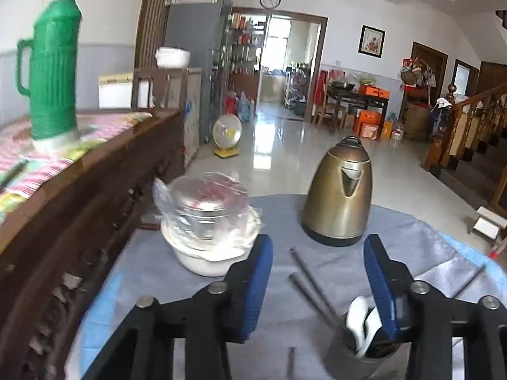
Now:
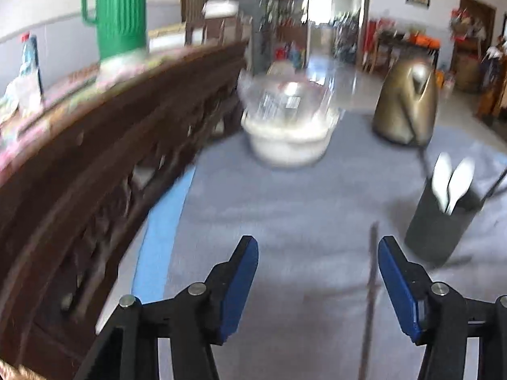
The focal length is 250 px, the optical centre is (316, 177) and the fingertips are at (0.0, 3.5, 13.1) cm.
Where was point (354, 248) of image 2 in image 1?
[271, 375]
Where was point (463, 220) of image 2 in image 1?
[376, 361]
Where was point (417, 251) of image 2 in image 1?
[335, 376]
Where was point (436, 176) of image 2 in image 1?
[351, 315]
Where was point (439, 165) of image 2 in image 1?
[355, 304]
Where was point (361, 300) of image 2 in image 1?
out of view
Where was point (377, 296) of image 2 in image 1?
out of view
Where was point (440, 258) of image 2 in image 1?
out of view
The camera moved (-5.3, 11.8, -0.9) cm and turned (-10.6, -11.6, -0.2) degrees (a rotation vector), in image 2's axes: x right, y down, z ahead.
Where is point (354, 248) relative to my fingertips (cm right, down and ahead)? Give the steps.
Match in image 1: (271, 375)
Lens distortion: too large to triangulate
Estimated depth: about 32.0 cm
Right of the camera: about 5.1 cm
Down from the camera: about 9.5 cm
From the fingertips = (right, down, depth) - fingertips = (5.1, 9.5, 32.0) - (0.0, 3.5, 13.1) = (5.1, 6.0, 18.9) cm
If I closed now, would that point be between the fingertips? no
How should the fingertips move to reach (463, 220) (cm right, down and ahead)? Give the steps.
Match in image 1: (376, 361)
Lens distortion: too large to triangulate
Estimated depth: about 23.8 cm
Right of the camera: about 16.1 cm
Down from the camera: about 4.8 cm
From the fingertips = (right, down, depth) - fingertips = (16.1, 4.8, 23.8) - (0.0, 3.5, 13.1) = (16.1, 1.3, 10.7) cm
If I closed now, would that point be between the fingertips? no
